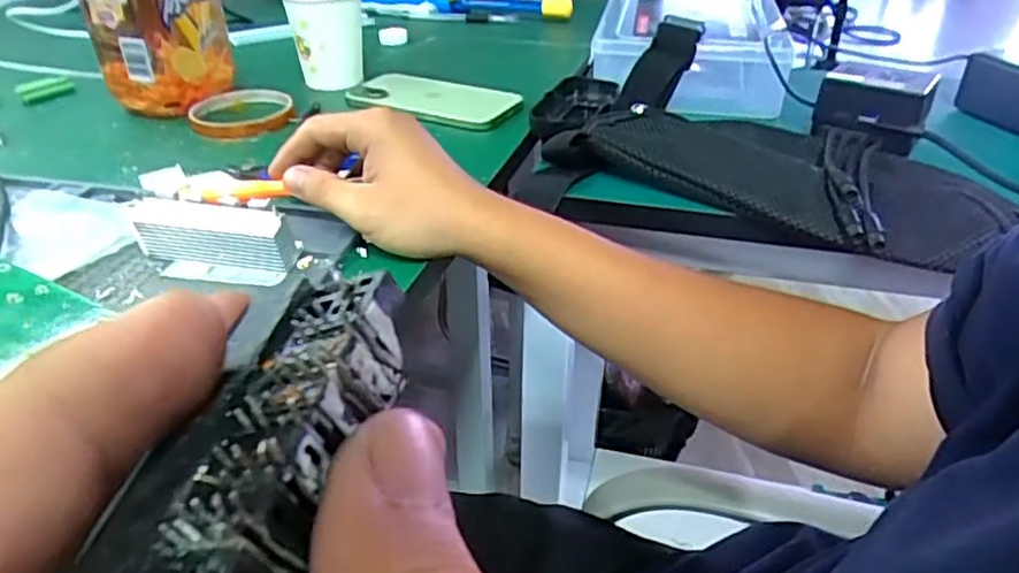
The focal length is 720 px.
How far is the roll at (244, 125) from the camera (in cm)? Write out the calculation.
Opposite edges: (188, 120), (294, 107)
Real size ≈ 8.9 cm
Apparent size = sqrt((294 - 188)^2 + (120 - 107)^2) = 107 px
Depth = focal length * real size / apparent size = 720 * 8.9 / 107 = 59.9 cm
